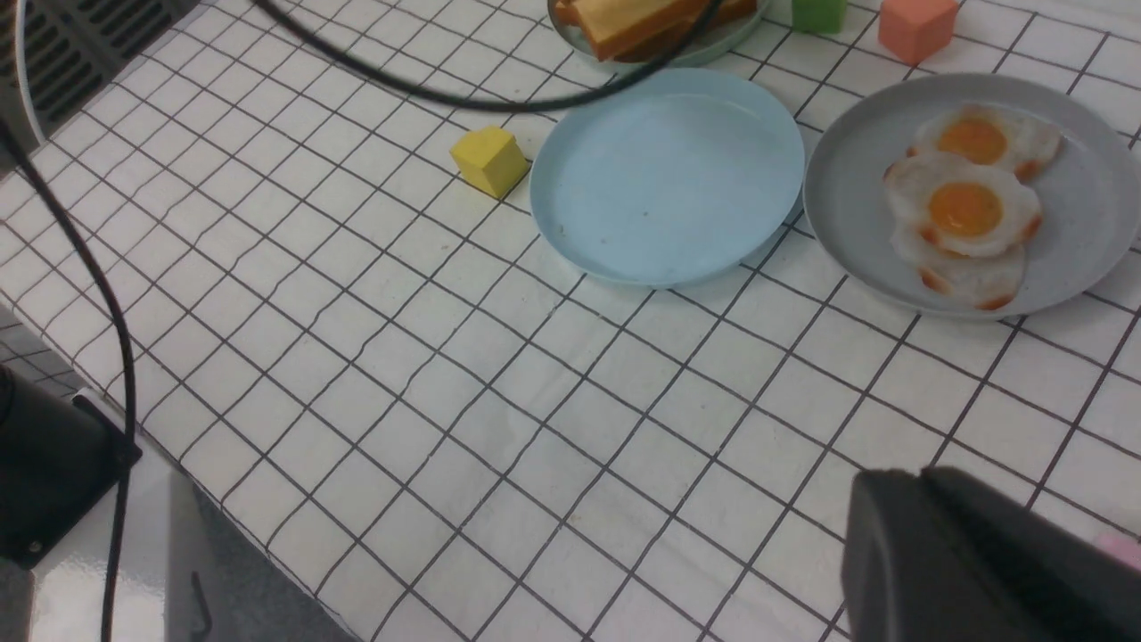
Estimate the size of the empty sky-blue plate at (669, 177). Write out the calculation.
Real size ~ 18.4 cm
Edges: (544, 238), (796, 126)
Apparent size = sqrt((796 - 544)**2 + (238 - 126)**2) = 276 px
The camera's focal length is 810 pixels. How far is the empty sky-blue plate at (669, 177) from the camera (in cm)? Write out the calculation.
Depth = focal length * real size / apparent size = 810 * 18.4 / 276 = 54.0 cm
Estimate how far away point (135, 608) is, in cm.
48.9
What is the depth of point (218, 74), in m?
0.743
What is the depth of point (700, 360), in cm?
48.6
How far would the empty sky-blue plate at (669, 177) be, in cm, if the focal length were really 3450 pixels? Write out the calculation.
Depth = focal length * real size / apparent size = 3450 * 18.4 / 276 = 230.0 cm
